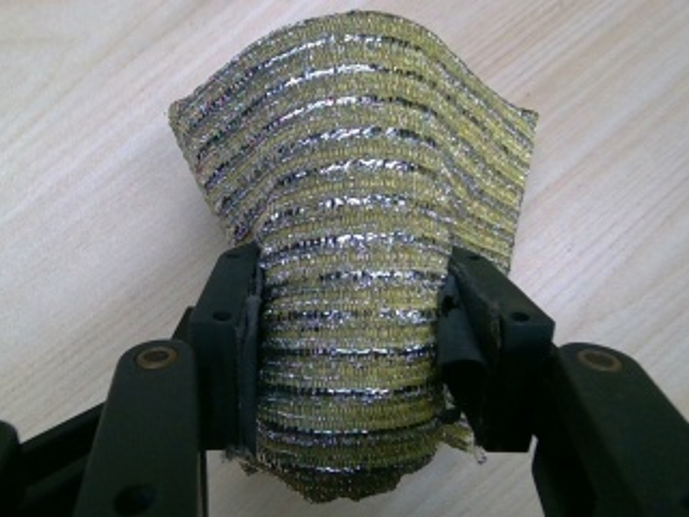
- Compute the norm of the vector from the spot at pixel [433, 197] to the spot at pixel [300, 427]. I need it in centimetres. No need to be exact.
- 5 centimetres
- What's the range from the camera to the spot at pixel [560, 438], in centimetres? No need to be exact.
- 7 centimetres
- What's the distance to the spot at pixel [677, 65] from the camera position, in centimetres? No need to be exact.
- 17 centimetres
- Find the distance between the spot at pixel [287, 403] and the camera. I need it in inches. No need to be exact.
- 3 inches
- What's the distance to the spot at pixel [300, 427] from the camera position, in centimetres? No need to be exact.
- 8 centimetres
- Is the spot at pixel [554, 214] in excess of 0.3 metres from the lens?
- no
